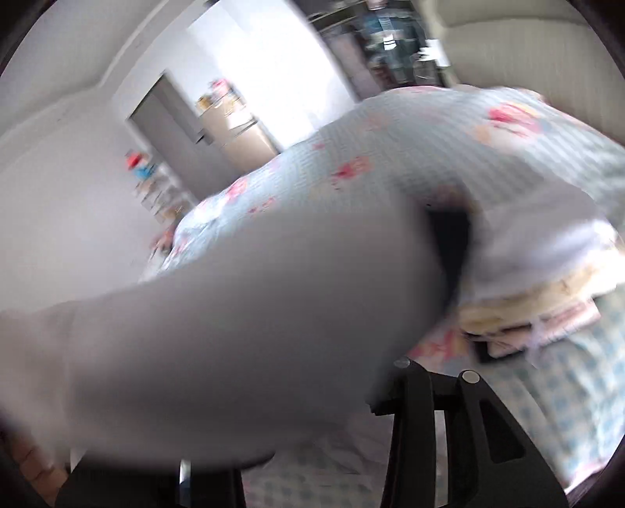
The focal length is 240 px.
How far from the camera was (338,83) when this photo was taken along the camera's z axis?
5.263 feet

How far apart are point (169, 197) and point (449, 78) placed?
3.178 metres

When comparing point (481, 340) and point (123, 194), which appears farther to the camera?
point (123, 194)

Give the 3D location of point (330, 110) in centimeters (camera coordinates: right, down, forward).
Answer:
(15.7, -125.2, 178.3)

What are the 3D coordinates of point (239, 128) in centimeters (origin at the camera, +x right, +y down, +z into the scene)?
(-70.4, -124.5, 202.1)

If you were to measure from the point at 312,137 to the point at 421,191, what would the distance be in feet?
2.312

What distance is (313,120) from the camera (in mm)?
1864

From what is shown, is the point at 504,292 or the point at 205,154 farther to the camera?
the point at 205,154

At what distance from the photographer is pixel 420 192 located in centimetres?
47.7

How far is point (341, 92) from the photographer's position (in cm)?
166.2

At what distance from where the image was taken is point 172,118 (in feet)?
7.402

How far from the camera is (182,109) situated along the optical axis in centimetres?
218.1

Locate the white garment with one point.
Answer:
[234, 332]

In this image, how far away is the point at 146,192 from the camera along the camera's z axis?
7.939 ft

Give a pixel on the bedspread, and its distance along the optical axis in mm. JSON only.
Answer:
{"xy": [390, 164], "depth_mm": 612}

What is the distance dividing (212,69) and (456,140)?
2.524 metres

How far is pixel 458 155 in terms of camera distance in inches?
17.43

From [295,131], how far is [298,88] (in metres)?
0.415

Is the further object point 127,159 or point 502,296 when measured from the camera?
point 127,159
